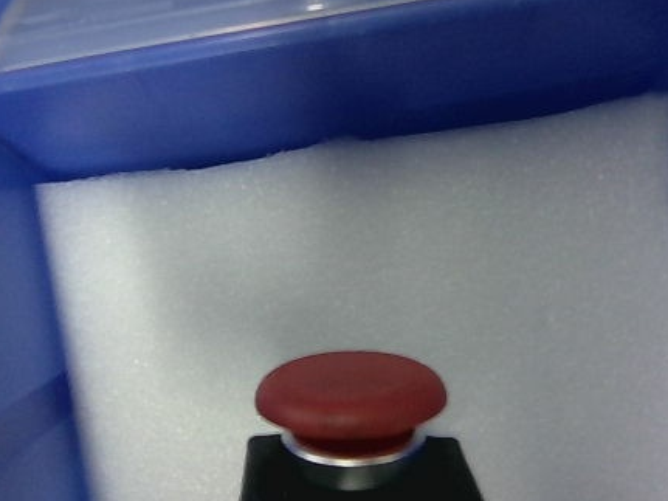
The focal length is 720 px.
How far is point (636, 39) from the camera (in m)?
0.166
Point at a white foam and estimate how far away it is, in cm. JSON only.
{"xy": [518, 256], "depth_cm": 18.9}
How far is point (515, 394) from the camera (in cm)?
19.1
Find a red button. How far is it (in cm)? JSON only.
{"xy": [351, 404], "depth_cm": 13.2}
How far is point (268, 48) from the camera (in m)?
0.156
